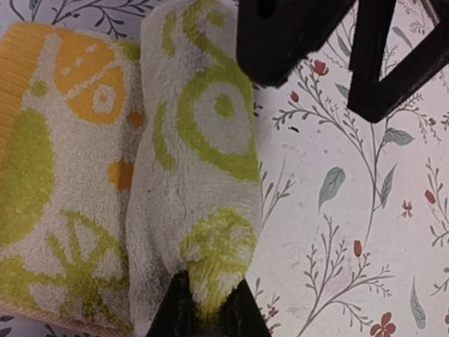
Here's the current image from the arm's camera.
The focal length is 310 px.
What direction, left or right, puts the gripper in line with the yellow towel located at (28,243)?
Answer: Left
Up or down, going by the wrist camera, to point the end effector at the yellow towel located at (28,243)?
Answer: Up
